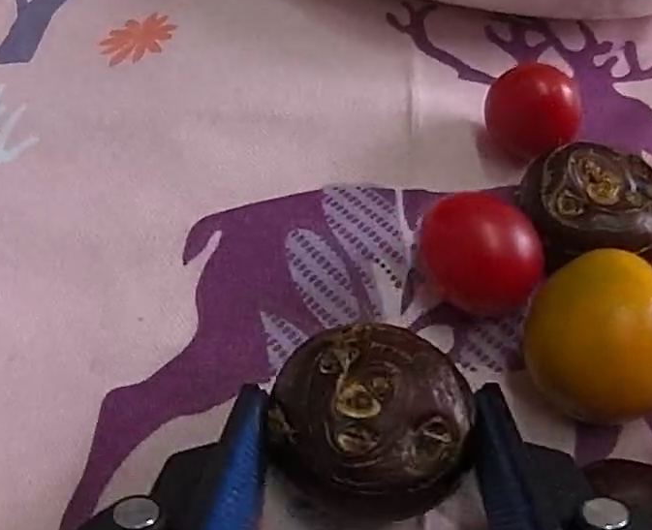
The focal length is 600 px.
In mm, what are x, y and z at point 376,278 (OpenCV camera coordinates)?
(13, 3, 153)

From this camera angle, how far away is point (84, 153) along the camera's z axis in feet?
0.60

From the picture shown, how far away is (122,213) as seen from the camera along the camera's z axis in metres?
0.17

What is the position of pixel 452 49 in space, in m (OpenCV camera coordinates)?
(0.045, -0.077, 0.201)

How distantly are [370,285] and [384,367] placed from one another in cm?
4.1

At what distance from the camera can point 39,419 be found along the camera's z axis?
0.443 ft

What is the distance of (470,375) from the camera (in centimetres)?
13.7

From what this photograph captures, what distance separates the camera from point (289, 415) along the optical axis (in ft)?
0.37

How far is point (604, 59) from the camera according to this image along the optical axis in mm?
198

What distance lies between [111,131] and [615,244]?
0.516 feet

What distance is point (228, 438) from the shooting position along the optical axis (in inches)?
3.96

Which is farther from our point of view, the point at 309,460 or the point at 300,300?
the point at 300,300

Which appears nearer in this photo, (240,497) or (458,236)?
(240,497)

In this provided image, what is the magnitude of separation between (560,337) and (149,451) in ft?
0.31

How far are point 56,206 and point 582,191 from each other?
15.1 centimetres

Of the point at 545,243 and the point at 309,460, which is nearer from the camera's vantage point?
the point at 309,460

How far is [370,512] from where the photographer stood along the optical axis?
10.7cm
